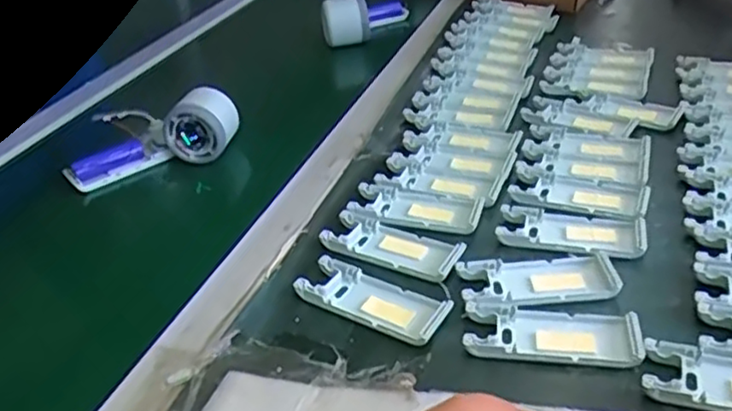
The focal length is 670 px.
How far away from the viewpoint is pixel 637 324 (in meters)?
0.411

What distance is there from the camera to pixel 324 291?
18.09 inches

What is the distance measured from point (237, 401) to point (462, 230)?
0.217 metres

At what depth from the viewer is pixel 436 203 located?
1.800ft

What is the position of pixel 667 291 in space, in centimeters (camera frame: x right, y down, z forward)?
(20.4, 5.8, 45.3)

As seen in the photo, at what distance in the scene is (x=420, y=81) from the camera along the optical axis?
2.402ft

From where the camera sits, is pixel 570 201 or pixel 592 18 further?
pixel 592 18

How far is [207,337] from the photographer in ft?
1.417

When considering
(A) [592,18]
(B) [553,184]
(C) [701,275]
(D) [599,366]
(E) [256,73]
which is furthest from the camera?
(E) [256,73]

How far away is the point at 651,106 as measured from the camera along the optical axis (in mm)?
653

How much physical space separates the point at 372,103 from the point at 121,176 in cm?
25.8

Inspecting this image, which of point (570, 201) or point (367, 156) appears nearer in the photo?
point (570, 201)

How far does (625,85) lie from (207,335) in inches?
19.97

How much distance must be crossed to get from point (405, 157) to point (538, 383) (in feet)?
0.861

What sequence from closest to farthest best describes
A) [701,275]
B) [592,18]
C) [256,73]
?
[701,275] < [592,18] < [256,73]

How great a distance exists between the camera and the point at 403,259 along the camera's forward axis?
0.494 meters

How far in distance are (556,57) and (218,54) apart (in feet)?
4.441

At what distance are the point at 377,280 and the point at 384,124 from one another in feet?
0.765

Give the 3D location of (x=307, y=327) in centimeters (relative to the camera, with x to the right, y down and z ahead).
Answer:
(-3.9, 8.1, 44.6)

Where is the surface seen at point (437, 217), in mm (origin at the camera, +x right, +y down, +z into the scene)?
(57, 10, 534)

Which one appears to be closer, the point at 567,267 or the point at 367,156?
the point at 567,267

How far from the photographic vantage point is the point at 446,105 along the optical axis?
69.6cm

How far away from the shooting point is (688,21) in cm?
90.0
